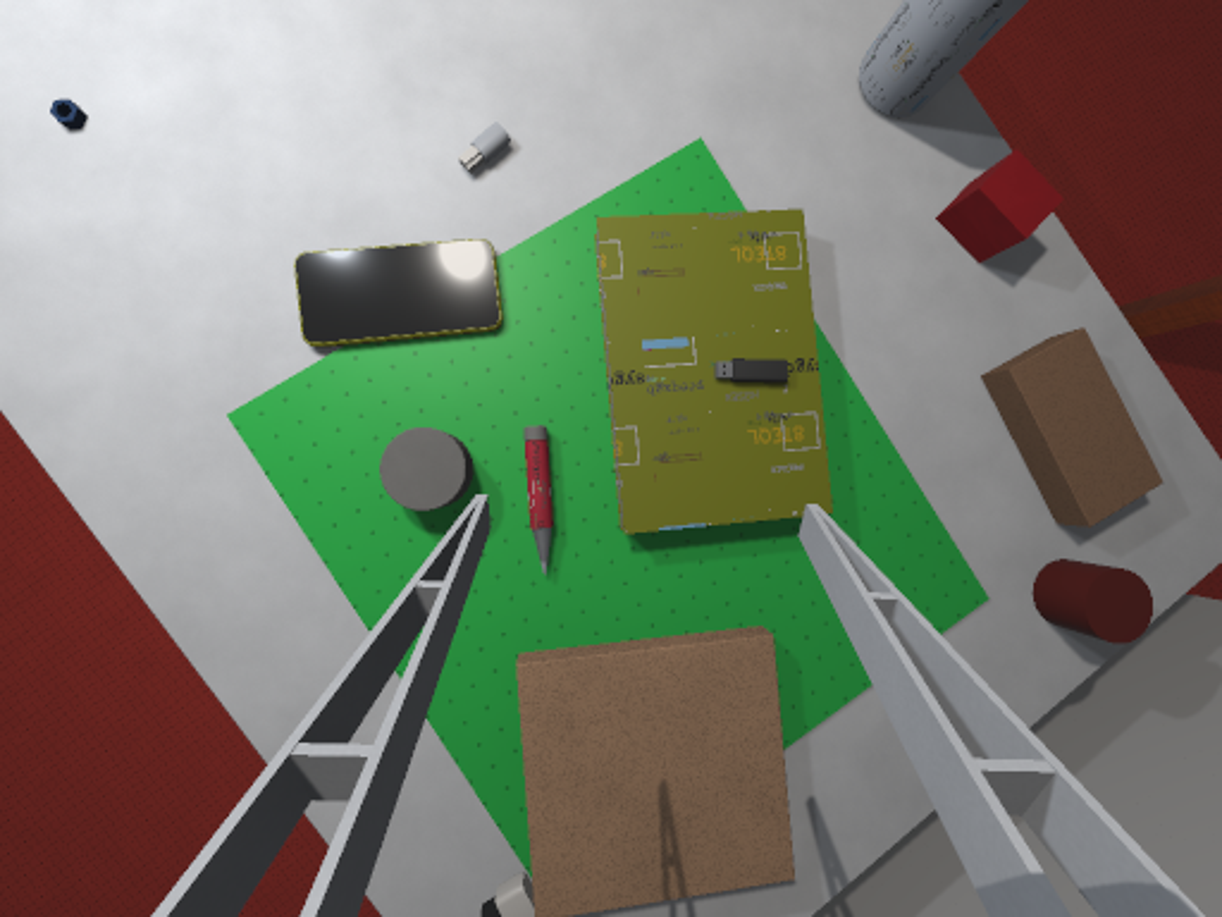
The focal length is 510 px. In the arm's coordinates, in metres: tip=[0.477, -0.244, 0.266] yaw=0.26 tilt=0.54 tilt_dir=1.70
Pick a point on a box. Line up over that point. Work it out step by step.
Box: pixel (652, 770)
Where the gripper would land: (589, 487)
Error right in the image ~ 0.050 m
Error up in the image ~ -0.201 m
Image right, in the arm's axes = (cos(yaw), sin(yaw)) = (cos(0.26), sin(0.26)) = (0.966, 0.257)
Image up, in the arm's axes = (-sin(yaw), cos(yaw)) = (-0.257, 0.966)
Move = error right * image right + error up * image up = 0.050 * (0.966, 0.257) + (-0.201) * (-0.257, 0.966) = (0.100, -0.181) m
New position = tip + move = (0.477, -0.244) + (0.100, -0.181) = (0.577, -0.425) m
Distance to move = sqrt(0.100**2 + (-0.181)**2) = 0.207 m
Lined up to begin with (within 0.02 m)? 0.207 >= 0.02, so no
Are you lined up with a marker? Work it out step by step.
Marker: pixel (540, 488)
Where the gripper would land: (589, 487)
Error right in the image ~ -0.037 m
Error up in the image ~ -0.002 m
Image right, in the arm's axes = (cos(yaw), sin(yaw)) = (cos(0.26), sin(0.26)) = (0.966, 0.257)
Image up, in the arm's axes = (-sin(yaw), cos(yaw)) = (-0.257, 0.966)
Move = error right * image right + error up * image up = -0.037 * (0.966, 0.257) + (-0.002) * (-0.257, 0.966) = (-0.035, -0.011) m
New position = tip + move = (0.477, -0.244) + (-0.035, -0.011) = (0.442, -0.255) m
Distance to move = sqrt((-0.035)**2 + (-0.011)**2) = 0.037 m
Lined up (within 0.02 m)? 0.037 >= 0.02, so no
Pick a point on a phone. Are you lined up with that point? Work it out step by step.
Phone: pixel (397, 292)
Where the gripper would land: (589, 487)
Error right in the image ~ -0.148 m
Error up in the image ~ 0.141 m
Image right, in the arm's axes = (cos(yaw), sin(yaw)) = (cos(0.26), sin(0.26)) = (0.966, 0.257)
Image up, in the arm's axes = (-sin(yaw), cos(yaw)) = (-0.257, 0.966)
Move = error right * image right + error up * image up = -0.148 * (0.966, 0.257) + 0.141 * (-0.257, 0.966) = (-0.179, 0.098) m
New position = tip + move = (0.477, -0.244) + (-0.179, 0.098) = (0.298, -0.146) m
Distance to move = sqrt((-0.179)**2 + 0.098**2) = 0.204 m
Lined up (within 0.02 m)? 0.204 >= 0.02, so no
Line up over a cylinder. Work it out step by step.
Cylinder: pixel (426, 469)
Where the gripper would land: (589, 487)
Error right in the image ~ -0.115 m
Error up in the image ~ 0.010 m
Image right, in the arm's axes = (cos(yaw), sin(yaw)) = (cos(0.26), sin(0.26)) = (0.966, 0.257)
Image up, in the arm's axes = (-sin(yaw), cos(yaw)) = (-0.257, 0.966)
Move = error right * image right + error up * image up = -0.115 * (0.966, 0.257) + 0.010 * (-0.257, 0.966) = (-0.114, -0.020) m
New position = tip + move = (0.477, -0.244) + (-0.114, -0.020) = (0.363, -0.264) m
Distance to move = sqrt((-0.114)**2 + (-0.020)**2) = 0.116 m
Lined up to begin with (within 0.02 m)? 0.116 >= 0.02, so no
